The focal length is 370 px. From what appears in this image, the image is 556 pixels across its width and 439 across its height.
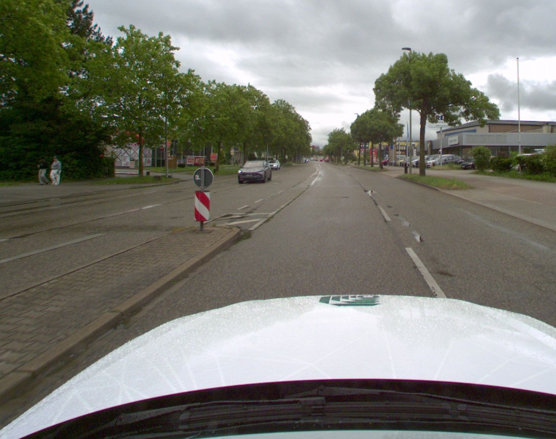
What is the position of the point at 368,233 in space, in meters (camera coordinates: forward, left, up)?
(7.65, -1.94, -0.31)

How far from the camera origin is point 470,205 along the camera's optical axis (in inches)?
437

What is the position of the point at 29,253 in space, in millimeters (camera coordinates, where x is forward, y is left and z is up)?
(7579, 4258, -502)

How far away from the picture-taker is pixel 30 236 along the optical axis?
9.48 m

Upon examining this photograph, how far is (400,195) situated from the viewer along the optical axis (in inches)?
590

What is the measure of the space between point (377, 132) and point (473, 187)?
25038mm

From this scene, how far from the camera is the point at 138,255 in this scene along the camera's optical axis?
6.57 meters

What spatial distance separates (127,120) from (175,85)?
411 centimetres

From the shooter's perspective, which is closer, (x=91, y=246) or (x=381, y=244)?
(x=381, y=244)

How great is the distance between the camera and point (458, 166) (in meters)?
38.5

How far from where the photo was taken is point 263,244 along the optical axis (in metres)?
7.36

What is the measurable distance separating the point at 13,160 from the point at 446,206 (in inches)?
1206

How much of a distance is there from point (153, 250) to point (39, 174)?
26721 mm

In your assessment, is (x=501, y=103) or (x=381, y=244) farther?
(x=501, y=103)

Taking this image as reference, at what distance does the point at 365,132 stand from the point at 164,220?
3521 cm

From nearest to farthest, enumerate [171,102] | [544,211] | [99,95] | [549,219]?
[549,219], [544,211], [99,95], [171,102]

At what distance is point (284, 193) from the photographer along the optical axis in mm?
17960

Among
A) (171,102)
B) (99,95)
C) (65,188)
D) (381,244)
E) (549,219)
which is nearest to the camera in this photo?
(381,244)

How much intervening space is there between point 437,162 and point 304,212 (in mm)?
35253

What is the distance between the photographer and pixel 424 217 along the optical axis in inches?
367

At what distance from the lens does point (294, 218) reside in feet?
33.2

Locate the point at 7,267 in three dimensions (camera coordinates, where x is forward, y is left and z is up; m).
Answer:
(6.58, 3.97, -0.64)

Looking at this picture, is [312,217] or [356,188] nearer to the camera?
[312,217]
